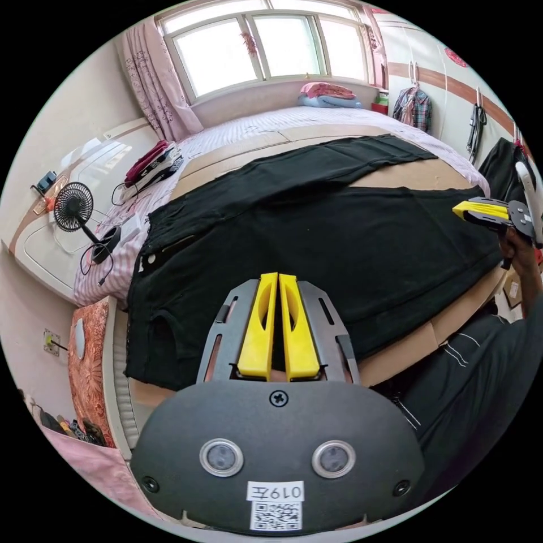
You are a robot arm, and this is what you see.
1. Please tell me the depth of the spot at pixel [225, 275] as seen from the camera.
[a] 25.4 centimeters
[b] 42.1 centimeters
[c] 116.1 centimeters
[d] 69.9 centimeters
a
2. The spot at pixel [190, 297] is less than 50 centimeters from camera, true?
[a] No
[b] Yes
b
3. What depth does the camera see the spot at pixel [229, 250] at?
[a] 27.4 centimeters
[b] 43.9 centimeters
a
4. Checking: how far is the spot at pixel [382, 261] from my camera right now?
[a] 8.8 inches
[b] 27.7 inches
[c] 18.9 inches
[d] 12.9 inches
a
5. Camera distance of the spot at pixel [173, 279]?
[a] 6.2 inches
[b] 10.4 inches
b
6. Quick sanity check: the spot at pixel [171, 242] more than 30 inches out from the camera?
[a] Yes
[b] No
b
